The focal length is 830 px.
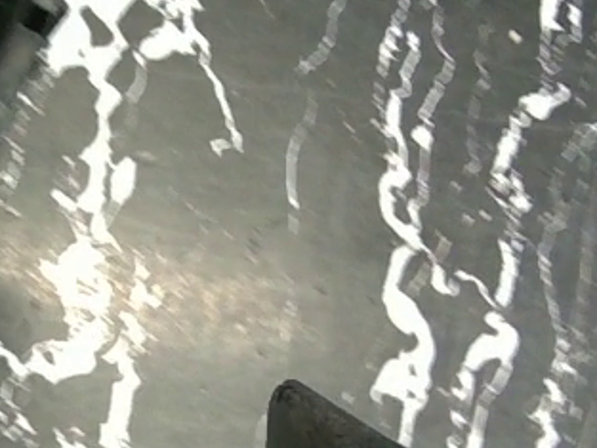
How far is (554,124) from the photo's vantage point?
0.384 meters

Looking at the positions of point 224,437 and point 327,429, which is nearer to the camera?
point 327,429

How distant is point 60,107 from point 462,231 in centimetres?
17.3

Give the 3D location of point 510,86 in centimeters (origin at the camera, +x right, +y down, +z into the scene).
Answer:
(8.3, -5.5, 37.4)

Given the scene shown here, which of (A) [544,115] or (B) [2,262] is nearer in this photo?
(B) [2,262]

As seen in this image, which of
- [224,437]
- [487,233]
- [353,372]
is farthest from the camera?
[487,233]

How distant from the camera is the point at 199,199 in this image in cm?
31.2

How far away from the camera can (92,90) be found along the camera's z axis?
294 mm

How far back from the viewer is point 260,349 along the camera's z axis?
32.2 centimetres

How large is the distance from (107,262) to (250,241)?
0.057m

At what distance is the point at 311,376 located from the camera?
331 millimetres

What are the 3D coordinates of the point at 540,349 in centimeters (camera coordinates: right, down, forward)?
(9.9, 5.4, 38.1)

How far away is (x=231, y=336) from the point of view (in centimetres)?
31.6

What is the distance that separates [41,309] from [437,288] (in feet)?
0.536

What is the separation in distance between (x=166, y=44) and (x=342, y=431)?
219 mm

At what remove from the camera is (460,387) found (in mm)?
363

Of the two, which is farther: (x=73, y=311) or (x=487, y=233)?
(x=487, y=233)

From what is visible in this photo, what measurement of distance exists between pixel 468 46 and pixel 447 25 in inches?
0.49

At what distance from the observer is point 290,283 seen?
1.076ft

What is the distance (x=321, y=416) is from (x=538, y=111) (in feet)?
0.929

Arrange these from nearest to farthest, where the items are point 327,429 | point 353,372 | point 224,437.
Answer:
1. point 327,429
2. point 224,437
3. point 353,372

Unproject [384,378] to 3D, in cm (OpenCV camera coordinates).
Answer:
(3.3, 6.2, 34.6)

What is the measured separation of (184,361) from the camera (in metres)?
0.307
